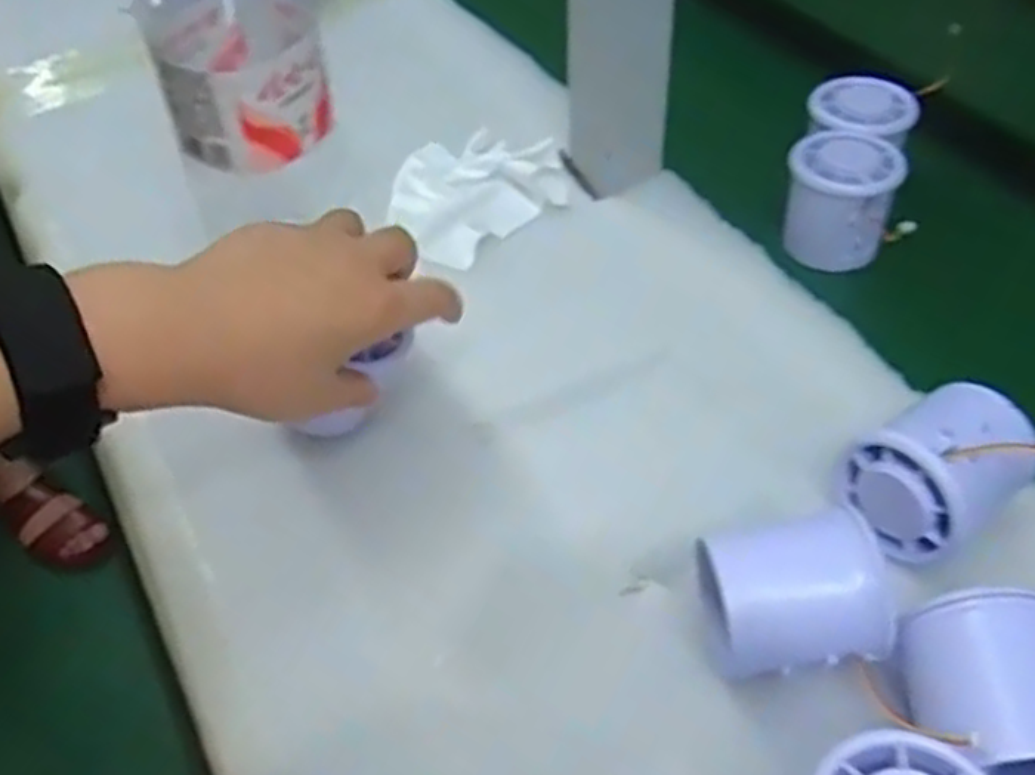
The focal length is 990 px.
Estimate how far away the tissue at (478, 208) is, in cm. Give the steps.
Opposite edges: (409, 231), (552, 138)
Actual span ≈ 9.8 cm
Apparent span = √((552 - 409)² + (231 - 138)²) = 171 px
Distance = focal length × actual span / apparent span = 990 × 9.8 / 171 = 56.7 cm
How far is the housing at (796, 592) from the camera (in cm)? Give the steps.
Opposite edges: (706, 607), (886, 568)
Actual span ≈ 6.5 cm
Apparent span = √((886 - 706)² + (607 - 568)²) = 184 px
Distance = focal length × actual span / apparent span = 990 × 6.5 / 184 = 35.0 cm
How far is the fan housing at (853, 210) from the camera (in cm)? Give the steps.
Opposite edges: (839, 130), (839, 273)
Actual span ≈ 7.6 cm
Apparent span = 273 - 130 = 143 px
Distance = focal length × actual span / apparent span = 990 × 7.6 / 143 = 52.6 cm
